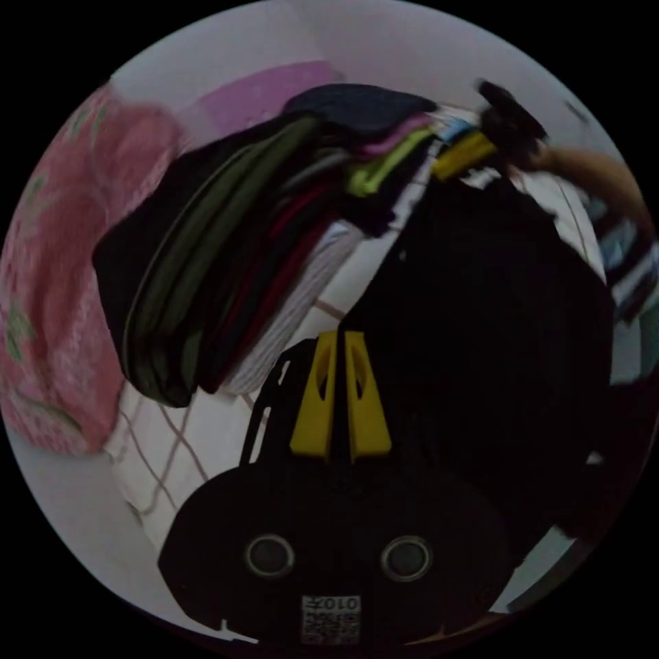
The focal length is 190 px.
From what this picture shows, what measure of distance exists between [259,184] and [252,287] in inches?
3.45

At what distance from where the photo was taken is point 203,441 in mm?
257

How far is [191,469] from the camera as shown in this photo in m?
0.246

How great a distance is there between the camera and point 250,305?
0.170 m

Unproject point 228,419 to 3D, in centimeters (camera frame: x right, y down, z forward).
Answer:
(-16.1, 12.9, 25.8)

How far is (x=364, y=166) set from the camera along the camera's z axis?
0.186 metres

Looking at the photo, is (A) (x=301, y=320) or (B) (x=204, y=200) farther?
(A) (x=301, y=320)

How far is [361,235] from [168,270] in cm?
27.6

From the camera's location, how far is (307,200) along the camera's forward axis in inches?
6.38

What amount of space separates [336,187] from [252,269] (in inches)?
5.55

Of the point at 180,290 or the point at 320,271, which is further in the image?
the point at 320,271

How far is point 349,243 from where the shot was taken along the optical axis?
0.895 ft

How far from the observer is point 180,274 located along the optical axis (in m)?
0.094

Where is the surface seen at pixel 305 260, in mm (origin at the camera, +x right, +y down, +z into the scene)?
(-31, -90, 219)

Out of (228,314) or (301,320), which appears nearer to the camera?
(228,314)

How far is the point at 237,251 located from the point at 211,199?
1.72 inches

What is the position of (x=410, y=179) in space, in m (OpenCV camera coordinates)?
(0.164, -0.325, 0.301)

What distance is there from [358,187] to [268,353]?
25.2 centimetres

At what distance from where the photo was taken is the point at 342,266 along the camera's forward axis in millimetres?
287

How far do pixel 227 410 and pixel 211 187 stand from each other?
0.948ft

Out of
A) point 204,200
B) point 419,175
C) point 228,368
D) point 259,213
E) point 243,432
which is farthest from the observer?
point 419,175

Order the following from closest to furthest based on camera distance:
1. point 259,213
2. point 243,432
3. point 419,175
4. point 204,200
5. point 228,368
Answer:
point 204,200 → point 259,213 → point 228,368 → point 243,432 → point 419,175

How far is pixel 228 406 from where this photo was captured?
0.868ft
